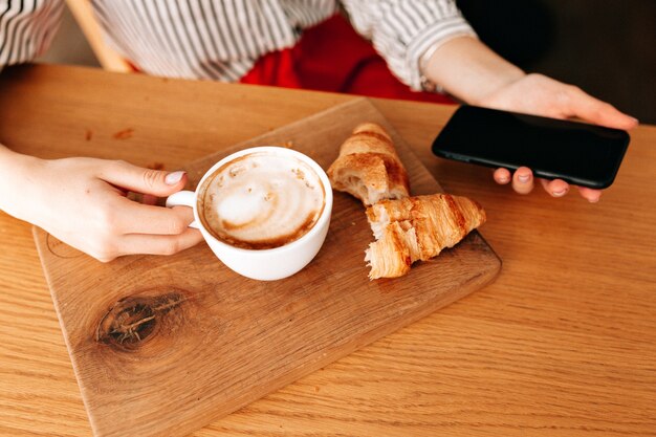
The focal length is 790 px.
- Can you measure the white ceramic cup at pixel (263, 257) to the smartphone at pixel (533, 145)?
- roughly 23.8 cm
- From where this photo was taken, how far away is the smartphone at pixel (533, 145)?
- roughly 62.1 cm
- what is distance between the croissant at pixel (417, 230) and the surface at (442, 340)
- roughly 8.1 cm
